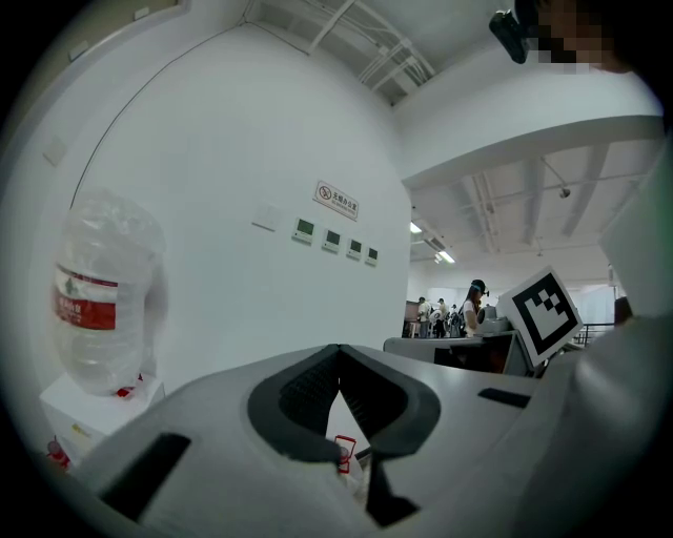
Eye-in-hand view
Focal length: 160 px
[request] camera to pixel column 402, row 249 distance pls
[reply] approx. 40.9 inches
[request] camera to pixel column 358, row 401 distance pls
[reply] approx. 3.2 inches
[request] camera to pixel column 292, row 367 distance pls
[reply] approx. 2.9 inches
[request] camera to pixel column 197, row 199 distance pls
[reply] approx. 15.8 inches
[request] camera to pixel column 253, row 319 distance pls
[reply] approx. 19.5 inches
[request] camera to pixel column 365, row 293 distance pls
[reply] approx. 31.6 inches
